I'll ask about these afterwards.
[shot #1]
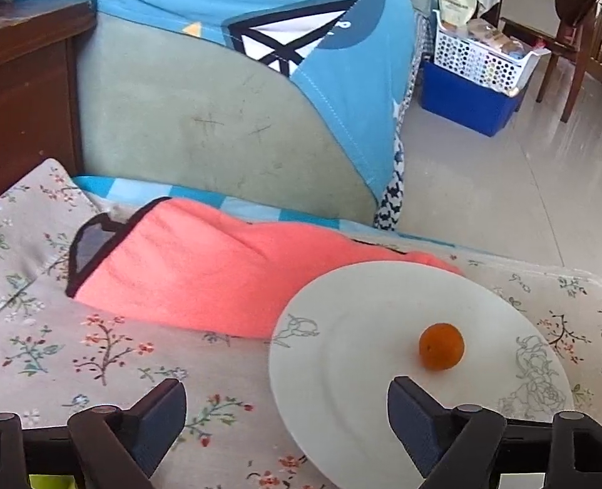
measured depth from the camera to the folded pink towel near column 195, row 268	12.3 inches
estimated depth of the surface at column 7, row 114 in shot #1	12.8 inches
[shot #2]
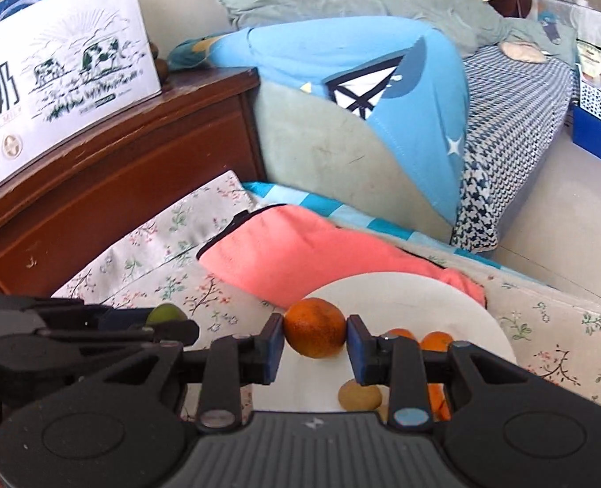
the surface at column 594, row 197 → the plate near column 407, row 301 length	46.3 inches
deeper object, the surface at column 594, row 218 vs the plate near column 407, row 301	the surface at column 594, row 218
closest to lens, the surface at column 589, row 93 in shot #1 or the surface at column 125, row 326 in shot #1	the surface at column 125, row 326 in shot #1
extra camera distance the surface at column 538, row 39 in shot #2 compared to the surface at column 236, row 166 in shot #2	21.5 inches
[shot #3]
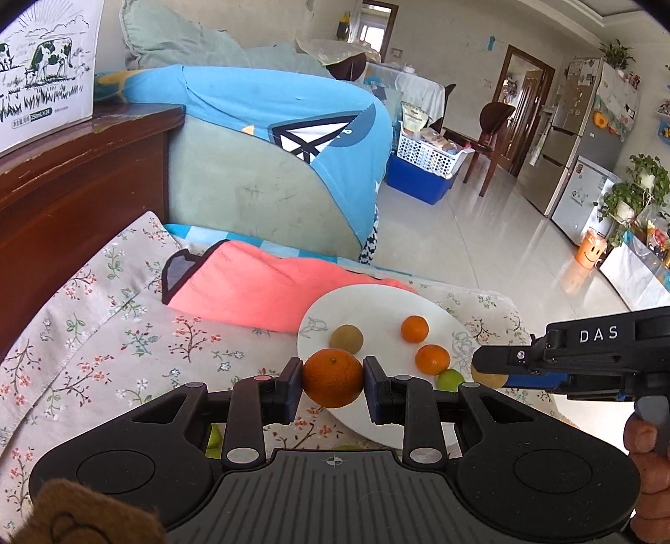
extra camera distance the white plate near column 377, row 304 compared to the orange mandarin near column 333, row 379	9.1 inches
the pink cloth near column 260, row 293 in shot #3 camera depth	12.4 inches
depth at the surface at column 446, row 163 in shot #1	55.9 inches
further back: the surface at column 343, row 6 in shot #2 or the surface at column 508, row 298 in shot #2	the surface at column 343, row 6 in shot #2
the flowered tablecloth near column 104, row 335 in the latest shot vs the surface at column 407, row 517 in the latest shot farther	the flowered tablecloth near column 104, row 335 in the latest shot
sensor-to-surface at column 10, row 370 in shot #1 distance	9.6 inches
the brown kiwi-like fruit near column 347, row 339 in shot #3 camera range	11.3 inches
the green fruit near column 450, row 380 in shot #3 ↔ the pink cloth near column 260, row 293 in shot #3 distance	8.1 inches
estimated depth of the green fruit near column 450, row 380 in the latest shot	10.6 inches
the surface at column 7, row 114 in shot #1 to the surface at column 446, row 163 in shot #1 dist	51.5 inches
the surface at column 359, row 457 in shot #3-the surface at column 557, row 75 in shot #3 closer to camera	the surface at column 359, row 457 in shot #3
